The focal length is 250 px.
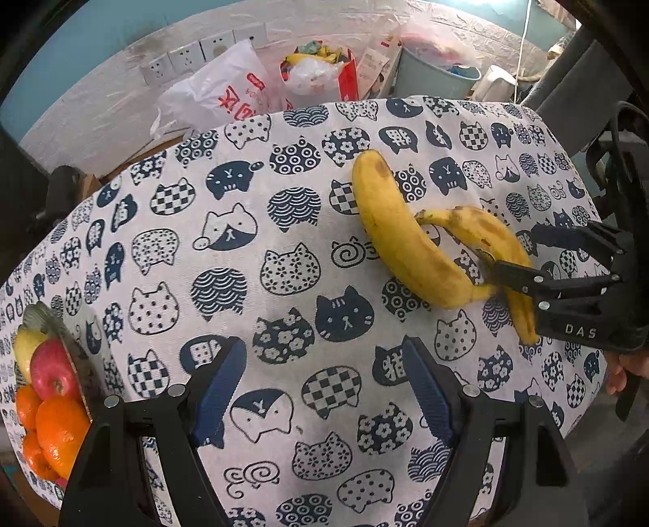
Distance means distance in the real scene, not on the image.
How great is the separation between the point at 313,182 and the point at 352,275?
0.261 feet

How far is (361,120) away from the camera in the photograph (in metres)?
0.193

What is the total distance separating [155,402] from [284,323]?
10.5cm

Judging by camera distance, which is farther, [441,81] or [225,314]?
[441,81]

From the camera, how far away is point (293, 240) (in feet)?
0.589

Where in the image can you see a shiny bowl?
(61, 328)

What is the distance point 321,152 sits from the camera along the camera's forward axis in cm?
19.3

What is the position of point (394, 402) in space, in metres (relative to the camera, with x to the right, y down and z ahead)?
(0.051, 0.091, 0.154)

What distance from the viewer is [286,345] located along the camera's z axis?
0.159 metres

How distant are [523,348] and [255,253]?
0.241 m

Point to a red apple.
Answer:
(53, 369)

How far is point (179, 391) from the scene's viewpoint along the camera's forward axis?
71mm

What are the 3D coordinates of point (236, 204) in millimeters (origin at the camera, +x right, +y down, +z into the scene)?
(-66, -53, 178)

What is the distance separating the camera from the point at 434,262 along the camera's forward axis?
0.152m

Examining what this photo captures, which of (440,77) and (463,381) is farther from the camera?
(440,77)

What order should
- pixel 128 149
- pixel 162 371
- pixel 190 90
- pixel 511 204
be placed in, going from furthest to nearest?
pixel 128 149 > pixel 190 90 > pixel 511 204 > pixel 162 371

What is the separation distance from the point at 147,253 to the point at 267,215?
0.325 feet

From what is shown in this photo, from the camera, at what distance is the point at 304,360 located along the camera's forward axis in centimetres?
15.7

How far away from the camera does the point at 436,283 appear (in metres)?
0.153
